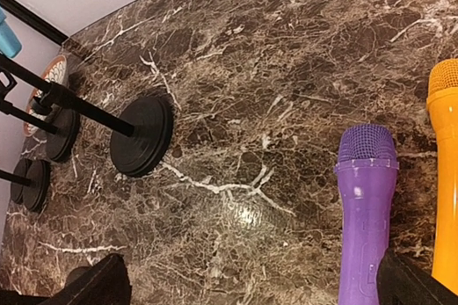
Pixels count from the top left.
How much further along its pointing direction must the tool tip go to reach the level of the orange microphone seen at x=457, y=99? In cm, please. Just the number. 10.4
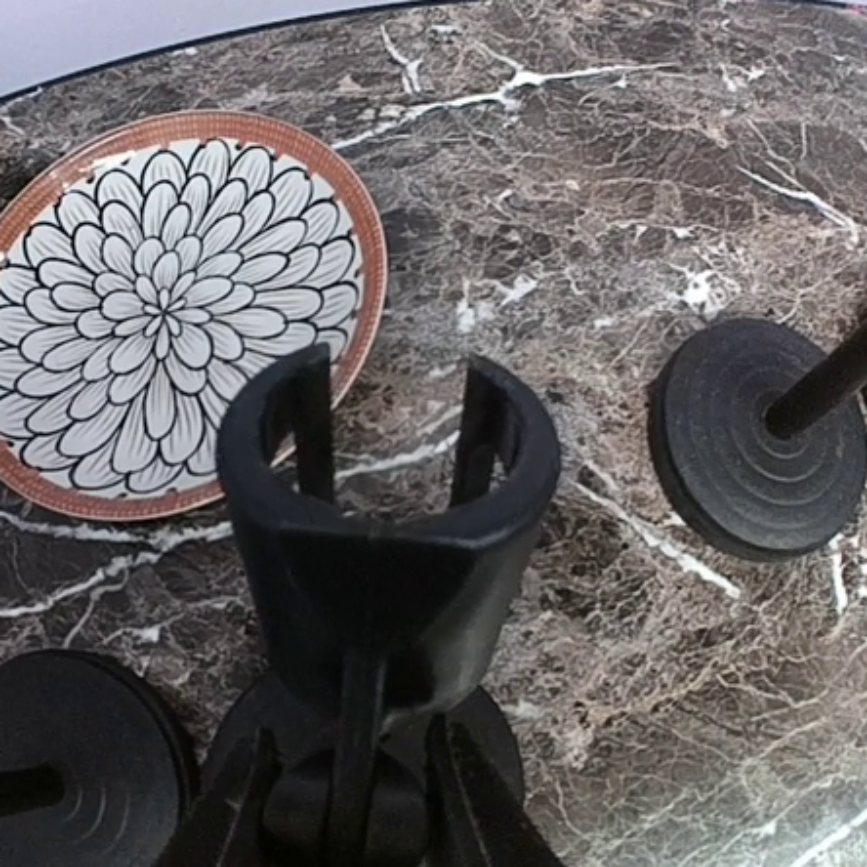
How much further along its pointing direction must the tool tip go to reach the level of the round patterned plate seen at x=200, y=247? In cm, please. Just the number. 25.3
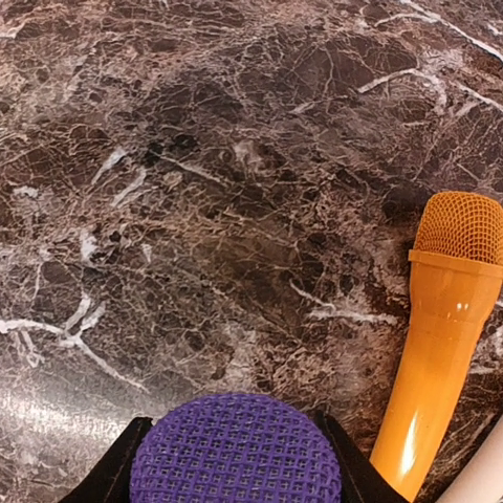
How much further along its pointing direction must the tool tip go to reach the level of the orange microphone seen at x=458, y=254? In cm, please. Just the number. 5.1
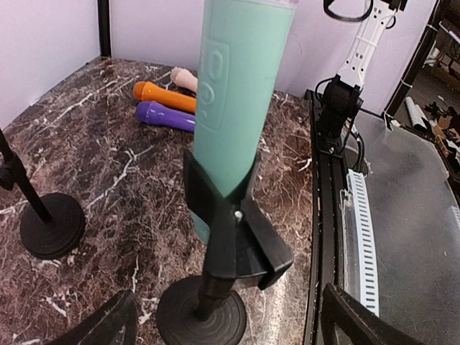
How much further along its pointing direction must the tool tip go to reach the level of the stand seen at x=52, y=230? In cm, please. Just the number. 16.3
